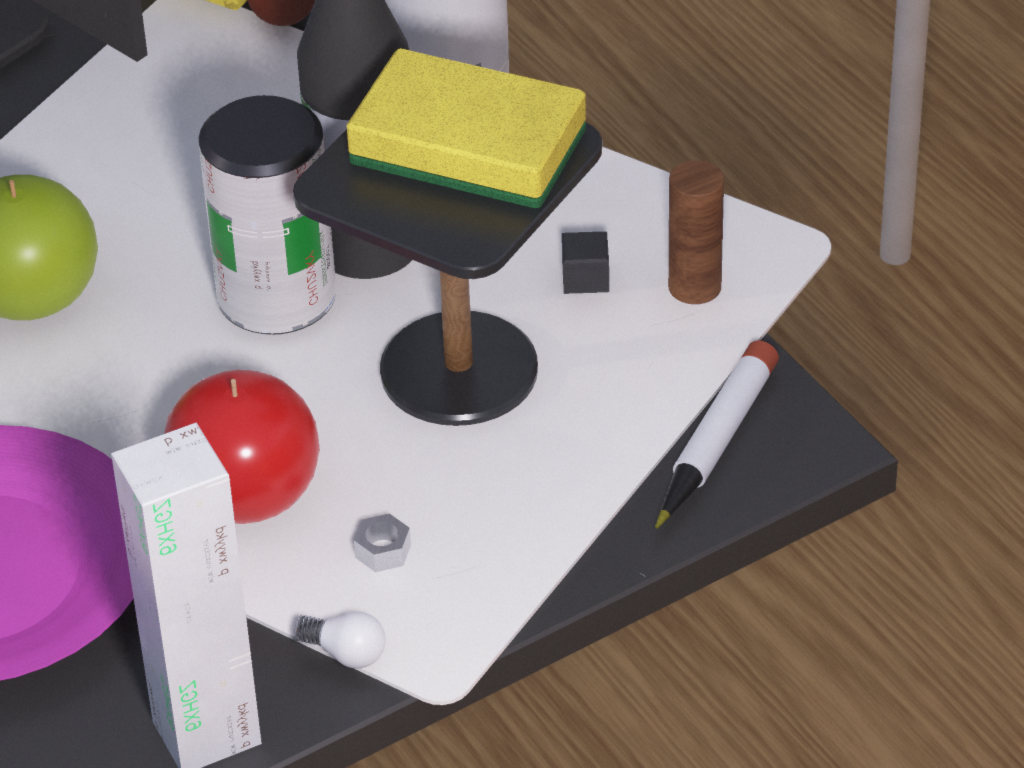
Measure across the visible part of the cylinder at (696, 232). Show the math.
Real size ≈ 2.9 cm
Opposite edges: (669, 232), (722, 232)
Size in the image = 722 - 669 = 53 px
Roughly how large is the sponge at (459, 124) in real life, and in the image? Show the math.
Real size ≈ 11.0 cm
Opposite edges: (362, 101), (572, 152)
Size in the image = √((572 - 362)² + (152 - 101)²) = 216 px
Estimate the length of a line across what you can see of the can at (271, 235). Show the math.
Real size ≈ 13.2 cm
Opposite edges: (256, 96), (282, 333)
Size in the image = √((282 - 256)² + (333 - 96)²) = 238 px
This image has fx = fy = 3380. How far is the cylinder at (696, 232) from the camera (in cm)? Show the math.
Distance = focal length · real size / size in the image = 3380 · 2.9 / 53 = 184.9 cm
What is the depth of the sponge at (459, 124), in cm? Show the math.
Distance = focal length · real size / size in the image = 3380 · 11.0 / 216 = 172.1 cm
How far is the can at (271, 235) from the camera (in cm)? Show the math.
Distance = focal length · real size / size in the image = 3380 · 13.2 / 238 = 187.5 cm
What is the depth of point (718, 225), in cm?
183.2
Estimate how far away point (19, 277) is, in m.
1.821
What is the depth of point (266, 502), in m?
1.719
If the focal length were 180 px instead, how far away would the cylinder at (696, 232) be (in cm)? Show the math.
Distance = focal length · real size / size in the image = 180 · 2.9 / 53 = 9.8 cm
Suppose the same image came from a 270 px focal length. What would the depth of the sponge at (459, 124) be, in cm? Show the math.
Distance = focal length · real size / size in the image = 270 · 11.0 / 216 = 13.8 cm
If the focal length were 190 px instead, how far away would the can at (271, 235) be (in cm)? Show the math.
Distance = focal length · real size / size in the image = 190 · 13.2 / 238 = 10.5 cm
